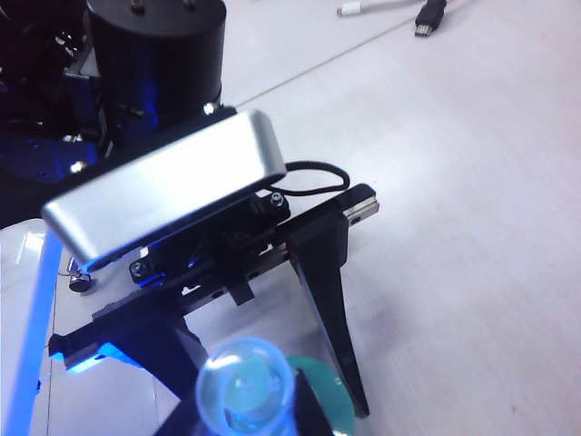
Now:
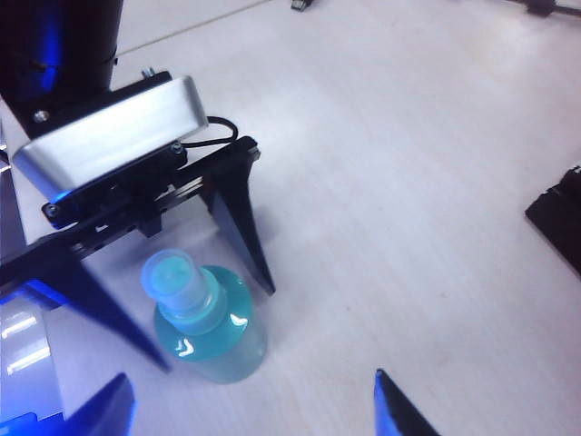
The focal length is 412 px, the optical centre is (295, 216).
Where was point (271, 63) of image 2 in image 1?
[394, 96]
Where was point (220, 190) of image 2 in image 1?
moved
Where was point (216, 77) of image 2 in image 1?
[333, 118]
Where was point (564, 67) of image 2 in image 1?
out of view
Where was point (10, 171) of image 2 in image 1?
hidden
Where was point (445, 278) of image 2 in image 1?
out of view
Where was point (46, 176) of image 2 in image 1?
moved
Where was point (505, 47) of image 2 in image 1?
out of view
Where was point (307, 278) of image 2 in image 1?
[448, 358]
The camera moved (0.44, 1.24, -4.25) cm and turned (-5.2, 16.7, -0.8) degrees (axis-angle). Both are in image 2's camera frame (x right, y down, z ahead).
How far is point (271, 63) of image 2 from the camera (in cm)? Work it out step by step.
In image 1: (394, 96)
Lens distortion: small
Without the rotation = (394, 96) rotated by (5.2, -16.7, 0.8) degrees = (275, 59)
Disparity in x = 275 - 271 = 4 px, too small to triangulate
Depth by eye: about 38.8 cm
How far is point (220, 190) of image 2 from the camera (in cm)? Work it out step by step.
In image 1: it moved, so can't triangulate
Depth by eye: about 23.6 cm
